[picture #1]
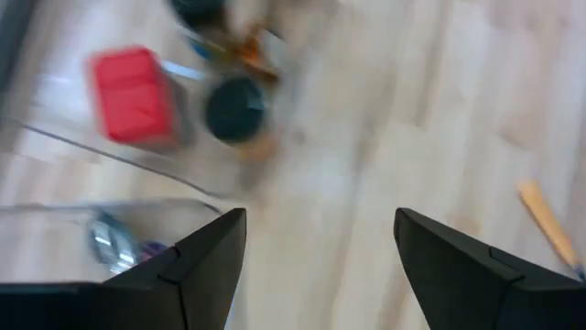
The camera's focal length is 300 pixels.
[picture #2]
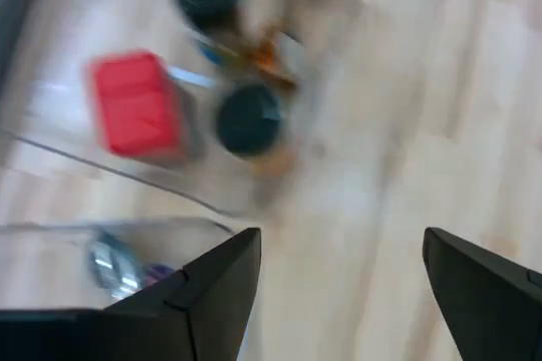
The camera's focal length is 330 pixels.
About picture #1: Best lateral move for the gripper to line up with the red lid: left.
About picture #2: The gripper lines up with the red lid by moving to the left.
